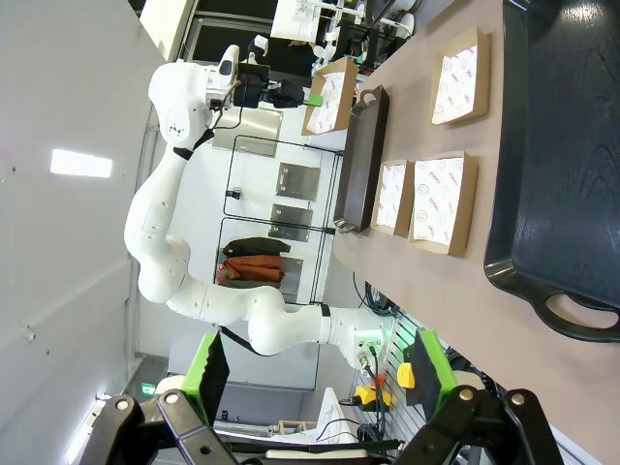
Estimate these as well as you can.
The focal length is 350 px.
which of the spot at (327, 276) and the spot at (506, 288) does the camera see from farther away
the spot at (327, 276)
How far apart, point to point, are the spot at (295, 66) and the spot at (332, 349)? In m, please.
approximately 3.61m
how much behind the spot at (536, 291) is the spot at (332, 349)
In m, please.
approximately 3.53m
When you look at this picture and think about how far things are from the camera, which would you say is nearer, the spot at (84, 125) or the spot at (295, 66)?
the spot at (84, 125)
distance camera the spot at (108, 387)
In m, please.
approximately 3.08m
